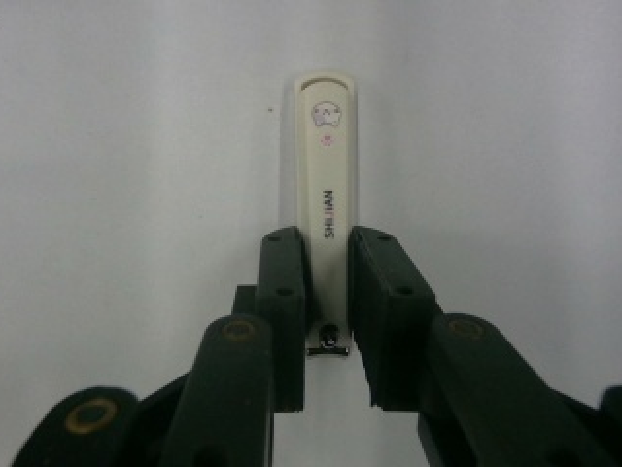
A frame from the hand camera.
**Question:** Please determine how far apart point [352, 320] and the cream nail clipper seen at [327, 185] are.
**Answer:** 0.029 metres.

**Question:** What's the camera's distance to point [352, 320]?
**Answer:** 0.089 metres.

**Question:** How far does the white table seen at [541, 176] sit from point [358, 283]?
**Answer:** 0.067 metres.

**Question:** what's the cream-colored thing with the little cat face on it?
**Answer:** a nail clipper

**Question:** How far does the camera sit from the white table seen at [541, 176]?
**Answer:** 0.117 metres.

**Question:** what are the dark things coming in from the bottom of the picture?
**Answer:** gripper fingers

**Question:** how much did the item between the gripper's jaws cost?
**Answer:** i can't tell its price from the photo.

